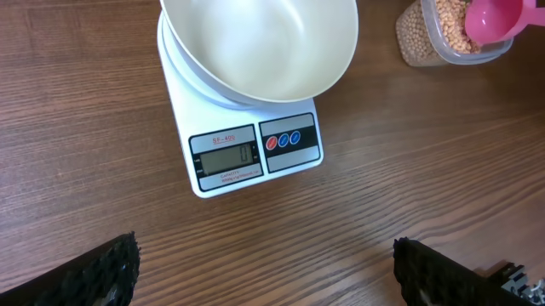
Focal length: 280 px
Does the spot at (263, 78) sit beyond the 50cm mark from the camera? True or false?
False

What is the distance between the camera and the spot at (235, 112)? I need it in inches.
I'd say 11.0in.

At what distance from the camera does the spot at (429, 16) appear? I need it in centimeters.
Approximately 33.6cm.

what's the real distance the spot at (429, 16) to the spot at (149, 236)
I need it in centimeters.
Around 40.3cm, point to point.

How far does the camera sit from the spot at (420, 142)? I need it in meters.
Somewhere near 0.404m.

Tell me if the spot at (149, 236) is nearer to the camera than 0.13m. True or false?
False

